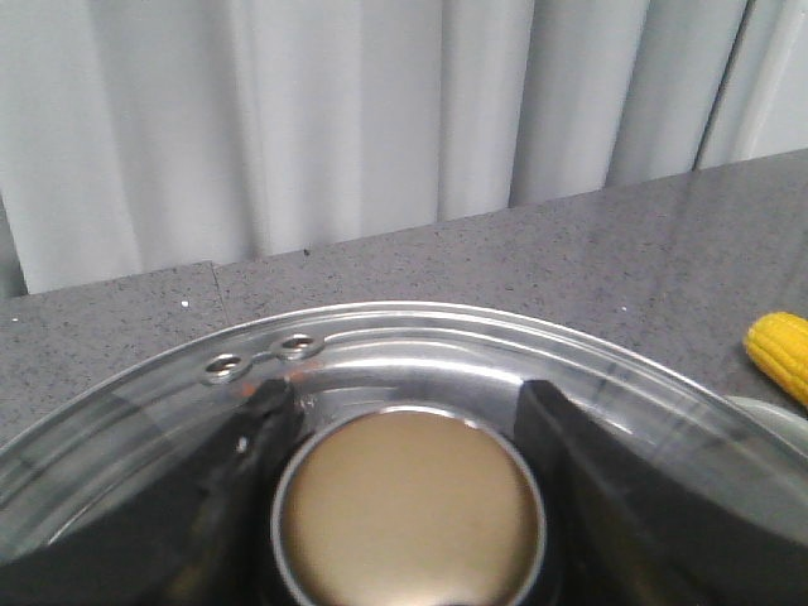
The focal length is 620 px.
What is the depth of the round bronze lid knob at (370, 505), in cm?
8.5
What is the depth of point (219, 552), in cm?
7.0
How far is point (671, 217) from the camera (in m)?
0.591
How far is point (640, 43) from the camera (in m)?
0.585
